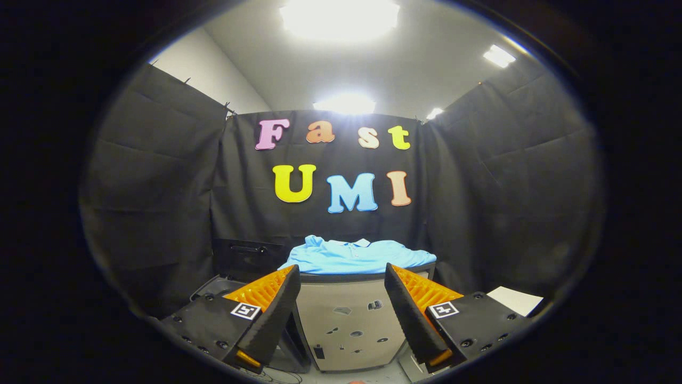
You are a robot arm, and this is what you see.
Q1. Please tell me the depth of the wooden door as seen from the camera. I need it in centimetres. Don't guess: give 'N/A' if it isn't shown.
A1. N/A

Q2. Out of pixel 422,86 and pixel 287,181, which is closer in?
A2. pixel 287,181

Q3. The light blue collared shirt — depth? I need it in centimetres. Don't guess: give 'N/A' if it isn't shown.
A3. 46.3

